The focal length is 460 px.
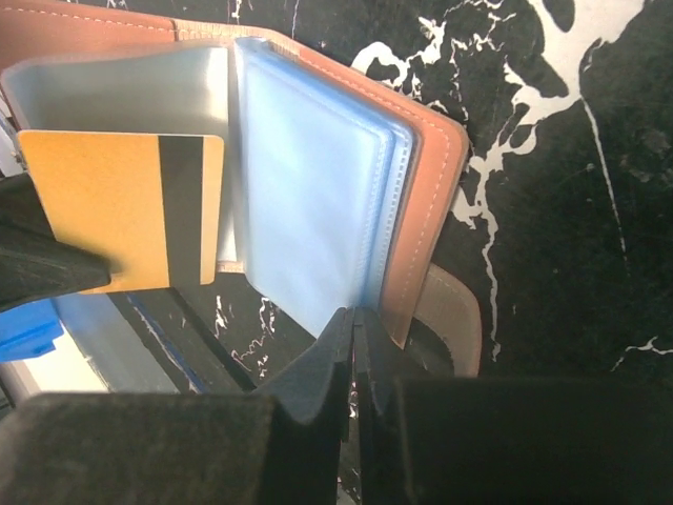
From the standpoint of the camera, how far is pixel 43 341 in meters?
0.896

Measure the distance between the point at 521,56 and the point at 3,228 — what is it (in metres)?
0.158

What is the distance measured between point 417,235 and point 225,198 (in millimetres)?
84

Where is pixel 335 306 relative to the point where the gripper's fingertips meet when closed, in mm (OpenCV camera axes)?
(-6, -3, 3)

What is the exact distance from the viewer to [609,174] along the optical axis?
86 millimetres

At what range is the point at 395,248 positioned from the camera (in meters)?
0.127

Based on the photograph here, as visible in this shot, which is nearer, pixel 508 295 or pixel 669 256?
pixel 669 256

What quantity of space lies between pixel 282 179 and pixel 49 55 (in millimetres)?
82

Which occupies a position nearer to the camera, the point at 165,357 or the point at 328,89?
the point at 328,89

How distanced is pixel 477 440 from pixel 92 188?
156 millimetres

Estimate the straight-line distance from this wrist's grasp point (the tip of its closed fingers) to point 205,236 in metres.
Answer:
0.070

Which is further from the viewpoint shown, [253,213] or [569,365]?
[253,213]

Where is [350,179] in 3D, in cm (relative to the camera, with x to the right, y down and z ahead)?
(0.4, -1.9, 12.2)

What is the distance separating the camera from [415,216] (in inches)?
4.68

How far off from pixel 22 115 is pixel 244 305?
124 mm

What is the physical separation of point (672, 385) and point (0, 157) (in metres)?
0.594

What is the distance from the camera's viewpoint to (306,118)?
124mm

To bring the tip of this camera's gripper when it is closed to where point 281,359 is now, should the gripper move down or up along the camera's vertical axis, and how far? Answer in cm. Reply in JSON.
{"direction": "down", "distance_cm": 3.4}

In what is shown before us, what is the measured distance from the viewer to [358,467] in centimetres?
21.5

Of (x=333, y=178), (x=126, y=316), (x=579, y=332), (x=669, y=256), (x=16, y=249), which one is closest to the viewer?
(x=669, y=256)

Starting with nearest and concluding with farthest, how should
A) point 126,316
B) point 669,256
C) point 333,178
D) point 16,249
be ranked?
point 669,256, point 333,178, point 16,249, point 126,316

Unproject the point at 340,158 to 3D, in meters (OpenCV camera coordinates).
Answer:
(0.001, -0.025, 0.121)

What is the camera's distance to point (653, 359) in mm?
93

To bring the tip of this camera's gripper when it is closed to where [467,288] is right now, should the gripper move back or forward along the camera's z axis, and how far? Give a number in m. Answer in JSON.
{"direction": "back", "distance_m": 0.026}

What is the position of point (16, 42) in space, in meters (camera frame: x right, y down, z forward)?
(-0.097, -0.064, 0.143)

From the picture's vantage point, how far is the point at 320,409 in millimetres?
66

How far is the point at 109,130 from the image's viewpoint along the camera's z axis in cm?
15.8
